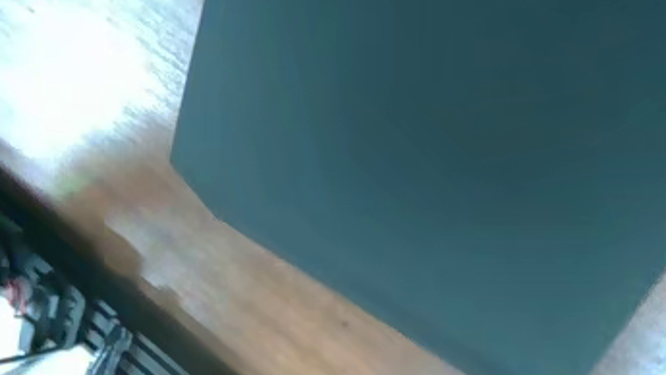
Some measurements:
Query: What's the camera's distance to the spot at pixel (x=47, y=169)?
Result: The camera is 47.4 centimetres from the spot at pixel (x=47, y=169).
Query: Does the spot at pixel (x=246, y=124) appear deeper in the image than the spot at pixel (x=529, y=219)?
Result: Yes
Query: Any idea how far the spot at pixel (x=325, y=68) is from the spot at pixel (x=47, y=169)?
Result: They're about 31.6 centimetres apart.
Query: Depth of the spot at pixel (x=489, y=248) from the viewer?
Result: 23.4 centimetres, roughly.
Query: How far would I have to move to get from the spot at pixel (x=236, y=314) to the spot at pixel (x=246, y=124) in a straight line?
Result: Around 19.8 centimetres, point to point.
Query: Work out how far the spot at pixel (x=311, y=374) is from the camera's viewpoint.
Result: Its depth is about 41.5 centimetres.
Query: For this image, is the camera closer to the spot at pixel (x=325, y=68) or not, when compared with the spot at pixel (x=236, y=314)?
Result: Yes
